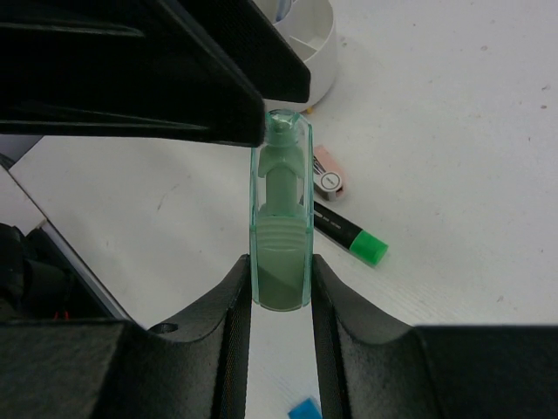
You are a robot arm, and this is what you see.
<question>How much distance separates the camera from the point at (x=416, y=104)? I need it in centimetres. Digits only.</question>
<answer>42.6</answer>
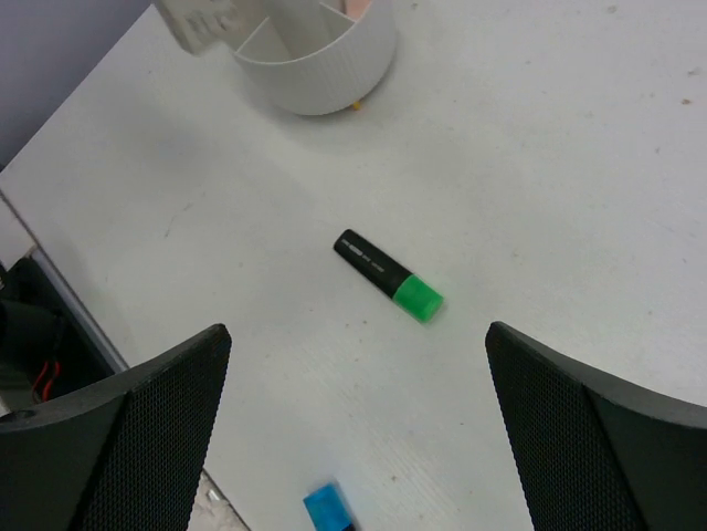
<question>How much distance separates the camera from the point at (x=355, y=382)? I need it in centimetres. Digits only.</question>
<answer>35.7</answer>
